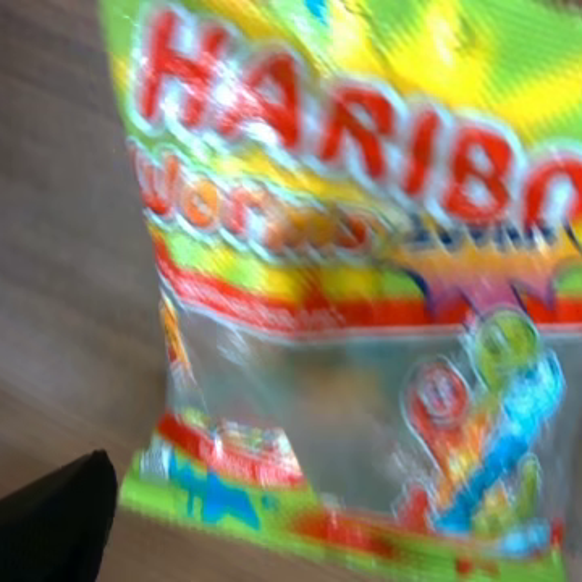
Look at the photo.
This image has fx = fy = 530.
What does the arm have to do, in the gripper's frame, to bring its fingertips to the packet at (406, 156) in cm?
Right: 0.8 cm, up: 5.0 cm, forward: 4.2 cm.
